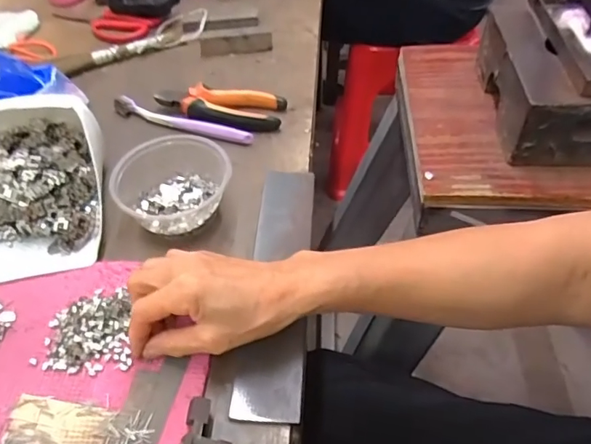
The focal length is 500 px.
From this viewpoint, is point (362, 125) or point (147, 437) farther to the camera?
point (362, 125)

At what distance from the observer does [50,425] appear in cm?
33.8

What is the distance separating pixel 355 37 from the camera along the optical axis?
112.1 centimetres

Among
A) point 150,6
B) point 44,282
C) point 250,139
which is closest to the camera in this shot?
point 44,282

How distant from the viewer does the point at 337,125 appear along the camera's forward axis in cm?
139.3

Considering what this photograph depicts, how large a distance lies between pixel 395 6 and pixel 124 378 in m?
0.971

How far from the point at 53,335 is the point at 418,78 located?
0.534m

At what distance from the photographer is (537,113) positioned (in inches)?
20.23

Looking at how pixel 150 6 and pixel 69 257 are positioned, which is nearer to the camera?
pixel 69 257

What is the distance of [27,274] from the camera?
0.427 m

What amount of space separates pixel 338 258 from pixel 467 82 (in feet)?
1.349

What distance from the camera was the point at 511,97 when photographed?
0.550 meters

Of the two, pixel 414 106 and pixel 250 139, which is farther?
pixel 414 106

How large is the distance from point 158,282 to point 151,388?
0.078 m

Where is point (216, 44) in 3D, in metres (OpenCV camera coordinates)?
(-0.104, -0.235, 0.661)

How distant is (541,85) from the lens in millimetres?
522

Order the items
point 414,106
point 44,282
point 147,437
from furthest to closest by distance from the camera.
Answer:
point 414,106, point 44,282, point 147,437

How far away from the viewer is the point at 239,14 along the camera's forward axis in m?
0.723

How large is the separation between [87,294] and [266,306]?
0.560 feet

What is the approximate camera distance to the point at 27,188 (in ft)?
1.437

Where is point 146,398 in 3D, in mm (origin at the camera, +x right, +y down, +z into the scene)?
(-106, 125, 350)

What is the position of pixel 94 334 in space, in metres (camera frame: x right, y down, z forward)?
(-0.154, 0.086, 0.375)

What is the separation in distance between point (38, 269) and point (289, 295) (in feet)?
0.785
